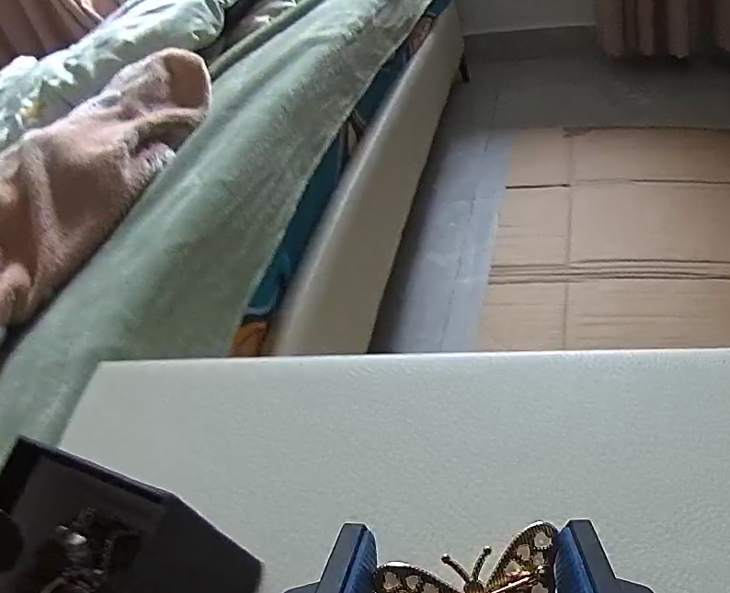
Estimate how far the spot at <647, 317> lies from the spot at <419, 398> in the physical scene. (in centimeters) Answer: 64.4
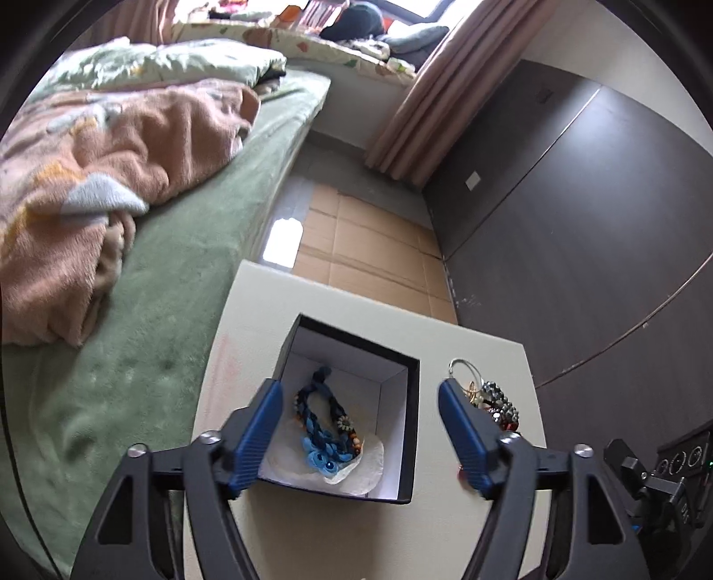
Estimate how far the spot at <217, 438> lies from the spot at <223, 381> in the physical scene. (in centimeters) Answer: 13.6
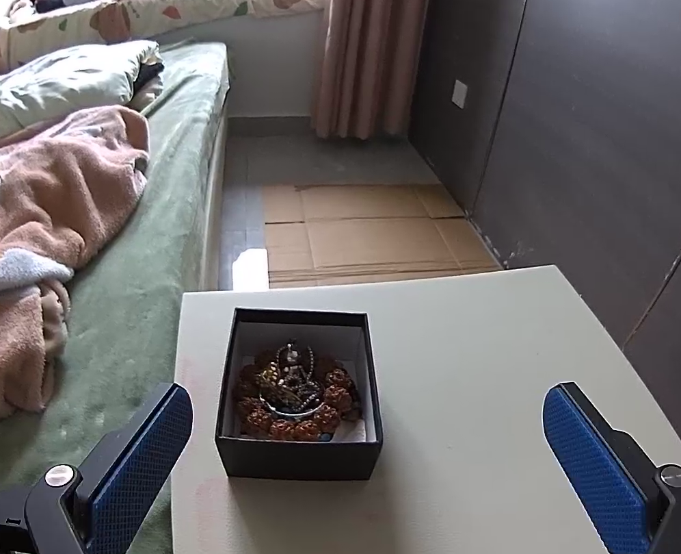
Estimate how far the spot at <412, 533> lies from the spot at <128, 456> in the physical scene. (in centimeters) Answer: 23.4
